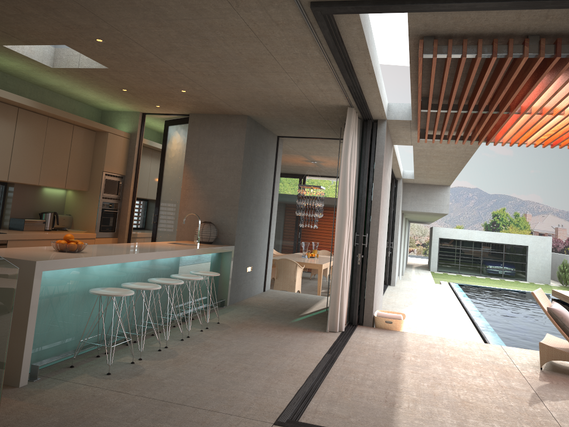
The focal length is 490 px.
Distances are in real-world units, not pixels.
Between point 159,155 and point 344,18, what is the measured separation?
6.60 metres

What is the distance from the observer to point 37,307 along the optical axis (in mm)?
3726

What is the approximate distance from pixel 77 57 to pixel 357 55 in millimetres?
3456

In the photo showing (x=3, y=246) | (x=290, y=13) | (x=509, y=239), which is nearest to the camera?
(x=290, y=13)

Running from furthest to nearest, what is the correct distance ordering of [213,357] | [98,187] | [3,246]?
1. [98,187]
2. [3,246]
3. [213,357]

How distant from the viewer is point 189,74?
5660mm

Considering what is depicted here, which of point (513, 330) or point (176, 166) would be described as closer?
point (176, 166)

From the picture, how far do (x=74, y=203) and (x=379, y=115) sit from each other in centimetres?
487

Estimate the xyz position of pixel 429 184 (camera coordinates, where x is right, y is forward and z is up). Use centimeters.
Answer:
(478, 1616, 97)

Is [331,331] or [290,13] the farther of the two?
[331,331]

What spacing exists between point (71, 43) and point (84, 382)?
324 cm

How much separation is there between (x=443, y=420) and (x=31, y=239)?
5.22 m

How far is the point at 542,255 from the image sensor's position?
29.6 metres

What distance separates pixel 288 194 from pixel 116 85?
35.0 feet

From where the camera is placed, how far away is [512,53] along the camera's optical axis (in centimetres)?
370

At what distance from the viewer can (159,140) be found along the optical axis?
1029cm

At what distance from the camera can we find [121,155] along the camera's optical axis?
801 cm

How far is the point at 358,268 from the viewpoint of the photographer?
6.97 metres

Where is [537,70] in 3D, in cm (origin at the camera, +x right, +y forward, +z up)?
(222, 422, 125)

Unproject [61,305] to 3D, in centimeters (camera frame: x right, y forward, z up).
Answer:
(-188, 423, -77)

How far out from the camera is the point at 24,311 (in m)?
3.67

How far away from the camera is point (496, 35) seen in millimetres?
3781

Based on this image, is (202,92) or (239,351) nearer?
(239,351)
